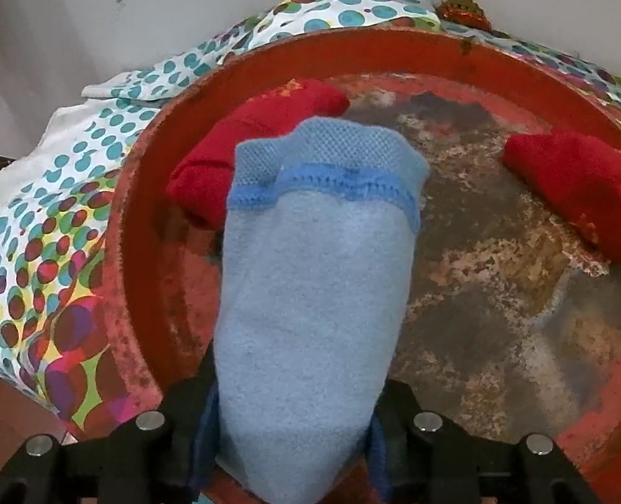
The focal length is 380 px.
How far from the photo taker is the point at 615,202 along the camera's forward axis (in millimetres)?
152

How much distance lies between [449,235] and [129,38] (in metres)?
0.61

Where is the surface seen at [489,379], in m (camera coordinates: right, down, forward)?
(0.076, 0.054, 0.143)

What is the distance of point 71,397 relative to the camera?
135 mm

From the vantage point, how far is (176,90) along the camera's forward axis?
0.47 meters

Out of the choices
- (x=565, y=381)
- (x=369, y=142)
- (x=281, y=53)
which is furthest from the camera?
(x=281, y=53)

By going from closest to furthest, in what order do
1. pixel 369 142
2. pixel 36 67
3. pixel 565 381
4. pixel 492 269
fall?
pixel 369 142
pixel 565 381
pixel 492 269
pixel 36 67

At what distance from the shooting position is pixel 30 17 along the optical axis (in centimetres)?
49.8

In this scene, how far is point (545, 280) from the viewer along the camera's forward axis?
169mm

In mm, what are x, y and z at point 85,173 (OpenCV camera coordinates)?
(-265, -93, 388)

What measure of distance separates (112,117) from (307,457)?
557 mm

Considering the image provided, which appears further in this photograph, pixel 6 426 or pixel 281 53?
pixel 6 426

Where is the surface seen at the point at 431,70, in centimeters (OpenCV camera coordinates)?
(9.6, -14.1, 26.4)

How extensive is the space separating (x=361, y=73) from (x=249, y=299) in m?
0.24

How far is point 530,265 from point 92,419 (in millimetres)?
218

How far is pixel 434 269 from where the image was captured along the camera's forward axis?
17.3cm

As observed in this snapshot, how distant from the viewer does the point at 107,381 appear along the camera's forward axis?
14.0cm

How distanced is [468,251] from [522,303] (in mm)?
38

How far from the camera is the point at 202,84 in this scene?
0.20 m

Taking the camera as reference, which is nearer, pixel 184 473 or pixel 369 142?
pixel 184 473

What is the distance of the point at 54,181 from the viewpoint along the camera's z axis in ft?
1.27

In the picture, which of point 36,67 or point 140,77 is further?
point 36,67

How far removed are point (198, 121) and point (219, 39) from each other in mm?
339
